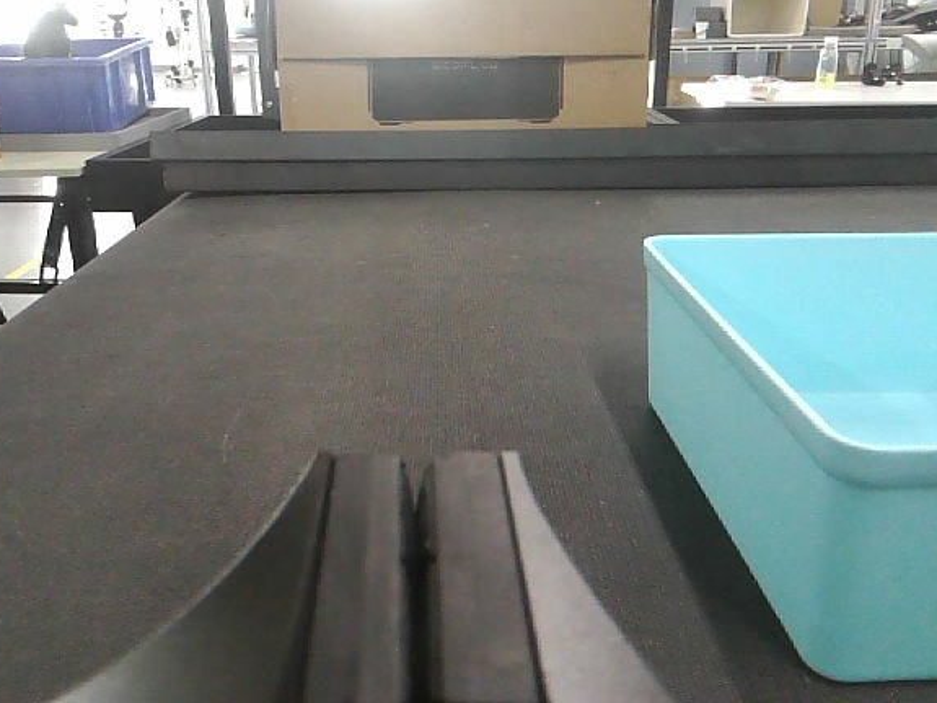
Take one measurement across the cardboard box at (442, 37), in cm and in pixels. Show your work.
Actual span ~ 50.7 cm
Endpoints: (278, 39), (650, 35)
Span in the image = sqrt((650 - 278)**2 + (39 - 35)**2) = 372 px
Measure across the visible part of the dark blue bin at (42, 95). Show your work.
Actual span ~ 16.6 cm
Endpoints: (41, 55), (44, 133)
Span in the image = sqrt((44 - 41)**2 + (133 - 55)**2) = 78 px
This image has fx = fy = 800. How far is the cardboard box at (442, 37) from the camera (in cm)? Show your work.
Distance from the camera = focal length * actual span / span in the image = 800 * 50.7 / 372 = 109.0 cm
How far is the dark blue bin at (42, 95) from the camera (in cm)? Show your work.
Distance from the camera = focal length * actual span / span in the image = 800 * 16.6 / 78 = 170.3 cm
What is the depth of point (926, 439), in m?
0.437
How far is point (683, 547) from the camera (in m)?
0.354
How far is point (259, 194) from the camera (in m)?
1.115
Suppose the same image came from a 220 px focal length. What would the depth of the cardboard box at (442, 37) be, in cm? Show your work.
Distance from the camera = focal length * actual span / span in the image = 220 * 50.7 / 372 = 30.0 cm
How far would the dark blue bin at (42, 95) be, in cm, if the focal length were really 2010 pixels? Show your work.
Distance from the camera = focal length * actual span / span in the image = 2010 * 16.6 / 78 = 427.8 cm
